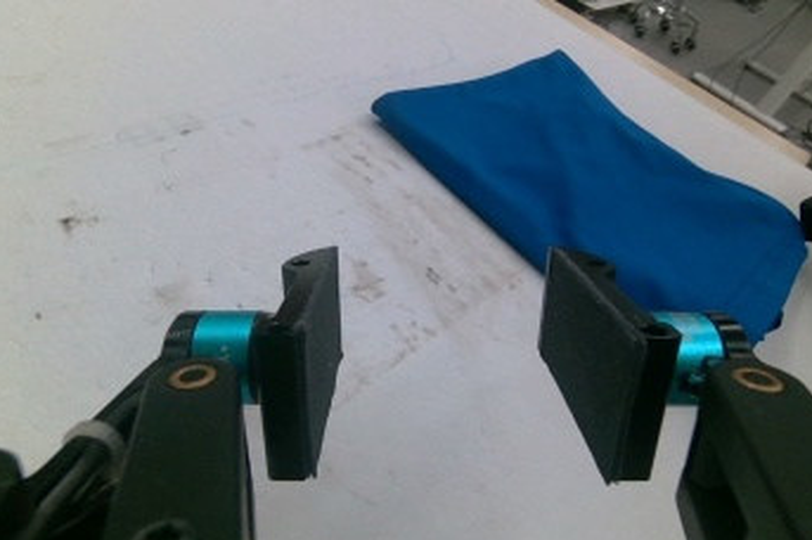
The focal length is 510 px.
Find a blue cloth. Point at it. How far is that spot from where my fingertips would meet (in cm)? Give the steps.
Where the fingertips would meet: at (444, 313), depth ≈ 11.2 cm
Blue cloth: at (574, 183), depth ≈ 29.6 cm
Forward = object depth - fingertip depth = 29.6 - 11.2 = 18.4 cm
Right of the fingertips ≈ 9.3 cm
Down from the fingertips ≈ -6.4 cm
Distance = sqrt(forward^2 + right^2 + down^2) = sqrt(18.4^2 + 9.3^2 + (-6.4)^2) = 21.6 cm
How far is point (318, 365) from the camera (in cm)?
8.8
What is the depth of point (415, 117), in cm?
28.9
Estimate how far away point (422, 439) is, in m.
0.17
